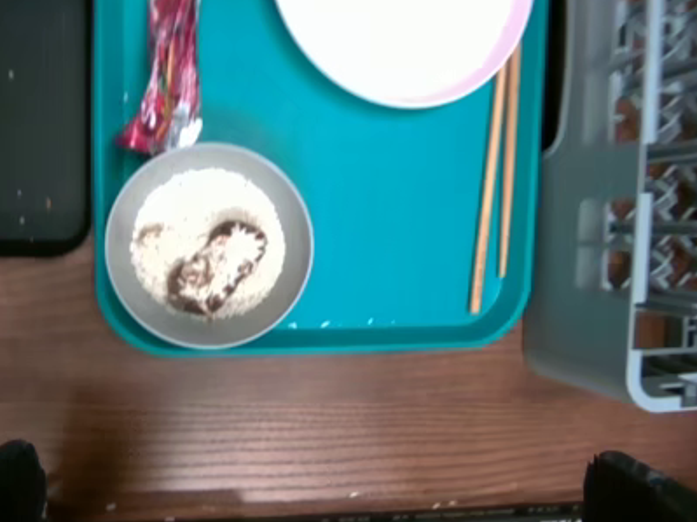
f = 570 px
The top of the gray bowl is 44 millimetres above the tabletop.
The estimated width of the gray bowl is 121 millimetres.
